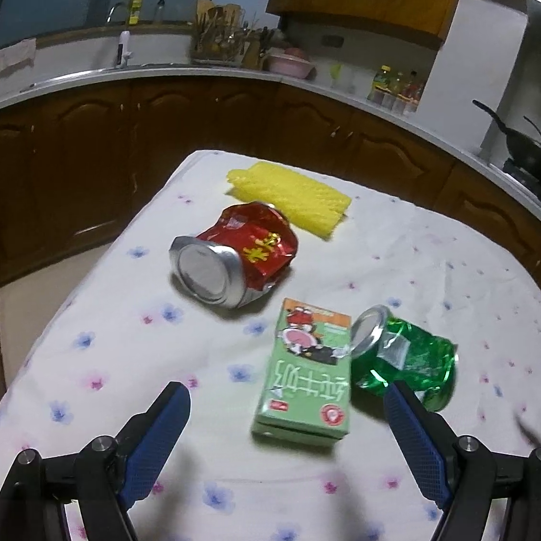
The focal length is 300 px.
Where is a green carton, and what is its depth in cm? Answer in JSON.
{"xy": [306, 373], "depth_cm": 16.1}
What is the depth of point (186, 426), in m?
0.153
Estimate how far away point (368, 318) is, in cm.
20.1
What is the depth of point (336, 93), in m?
0.964
